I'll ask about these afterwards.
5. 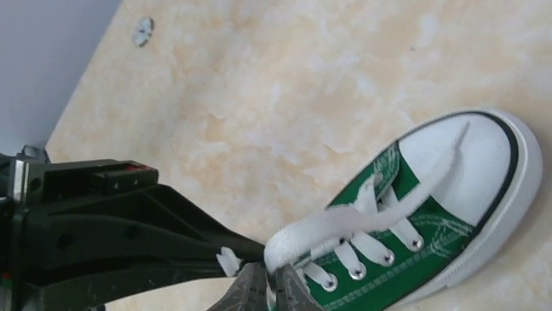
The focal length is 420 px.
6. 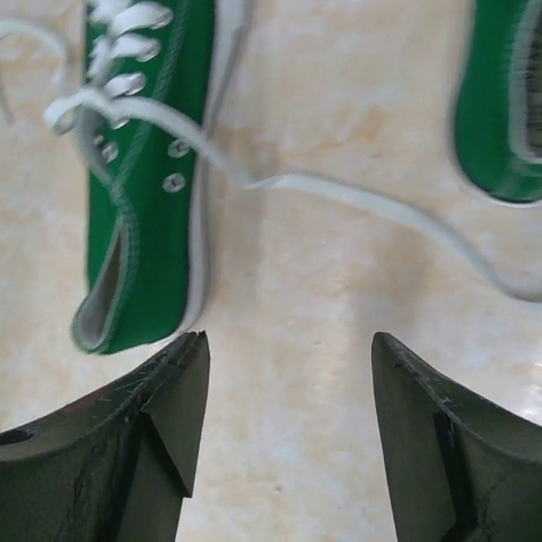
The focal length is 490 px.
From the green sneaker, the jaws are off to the right as seen in the photo.
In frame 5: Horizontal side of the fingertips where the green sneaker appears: right
